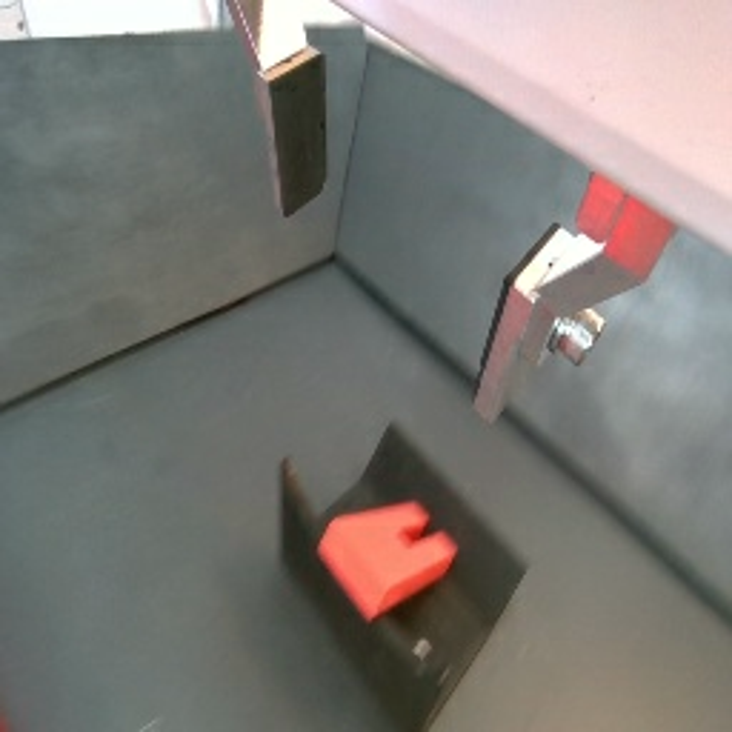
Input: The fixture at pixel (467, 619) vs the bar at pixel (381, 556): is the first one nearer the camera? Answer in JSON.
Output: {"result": false}
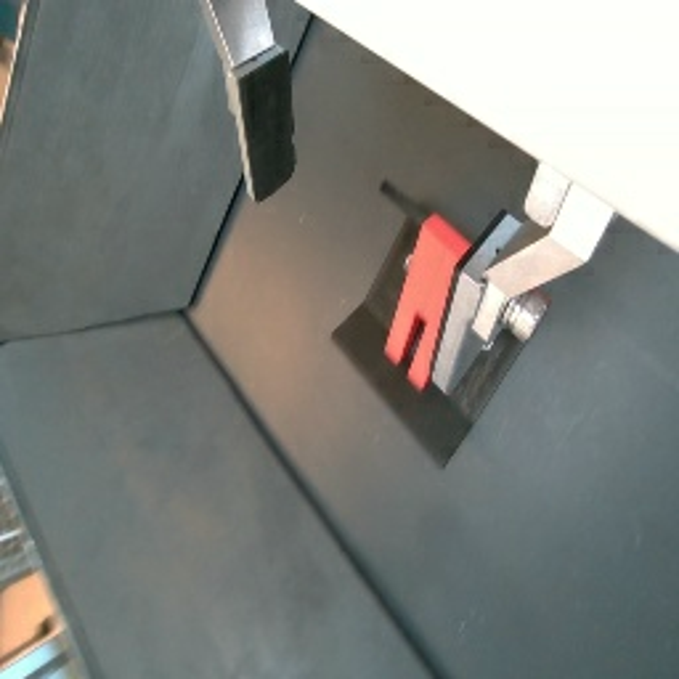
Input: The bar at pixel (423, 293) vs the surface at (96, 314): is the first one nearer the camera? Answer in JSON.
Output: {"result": true}
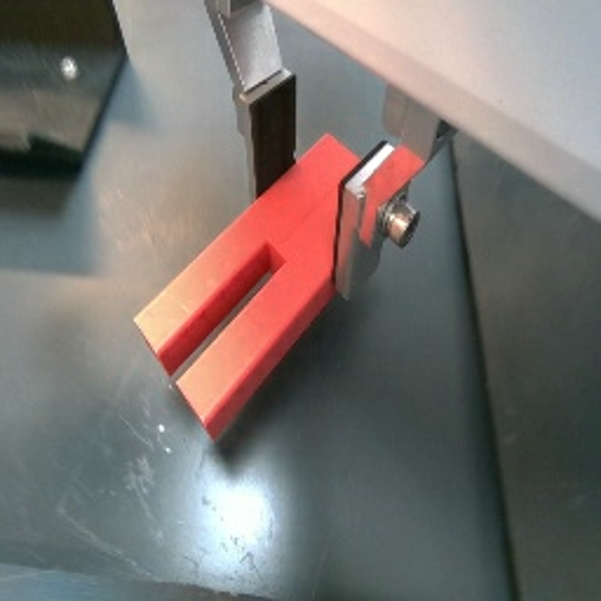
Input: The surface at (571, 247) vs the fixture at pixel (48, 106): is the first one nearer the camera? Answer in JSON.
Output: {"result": true}
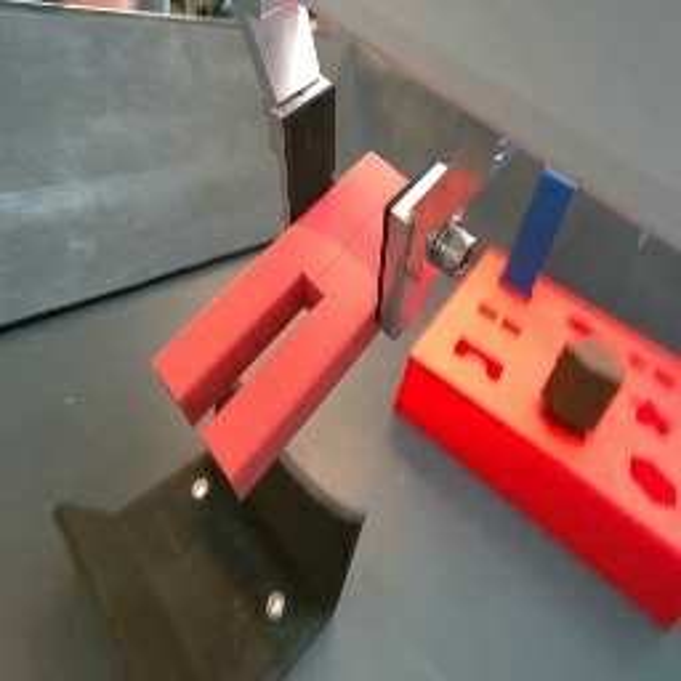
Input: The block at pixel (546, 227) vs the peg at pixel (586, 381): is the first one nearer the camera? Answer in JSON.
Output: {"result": false}
